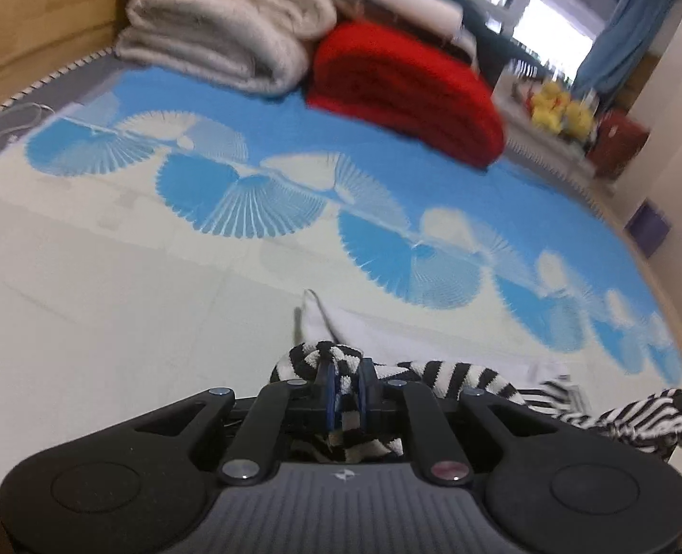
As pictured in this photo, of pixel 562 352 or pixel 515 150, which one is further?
pixel 515 150

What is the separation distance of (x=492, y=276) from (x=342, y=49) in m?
0.614

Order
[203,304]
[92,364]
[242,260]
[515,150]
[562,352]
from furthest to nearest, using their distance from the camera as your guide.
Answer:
[515,150]
[562,352]
[242,260]
[203,304]
[92,364]

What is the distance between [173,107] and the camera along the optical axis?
2.032 feet

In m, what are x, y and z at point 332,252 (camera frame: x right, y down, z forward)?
(-0.012, -0.035, 0.500)

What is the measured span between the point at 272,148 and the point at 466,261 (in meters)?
0.414

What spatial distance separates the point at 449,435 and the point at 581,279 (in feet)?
3.013

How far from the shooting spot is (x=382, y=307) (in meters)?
0.461

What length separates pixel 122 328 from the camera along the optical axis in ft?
1.026

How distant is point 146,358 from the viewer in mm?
304

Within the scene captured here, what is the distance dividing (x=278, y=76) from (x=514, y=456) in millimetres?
871

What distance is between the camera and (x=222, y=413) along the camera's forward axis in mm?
82

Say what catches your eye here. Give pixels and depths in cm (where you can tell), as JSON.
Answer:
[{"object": "striped garment", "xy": [452, 376]}, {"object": "bed", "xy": [118, 295], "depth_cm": 33.3}]

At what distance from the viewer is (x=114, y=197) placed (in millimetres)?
415

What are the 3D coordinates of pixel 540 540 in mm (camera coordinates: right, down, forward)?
(30, 41, 37)

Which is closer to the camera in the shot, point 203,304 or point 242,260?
point 203,304

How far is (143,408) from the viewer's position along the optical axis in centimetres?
27.2

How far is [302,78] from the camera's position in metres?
0.826
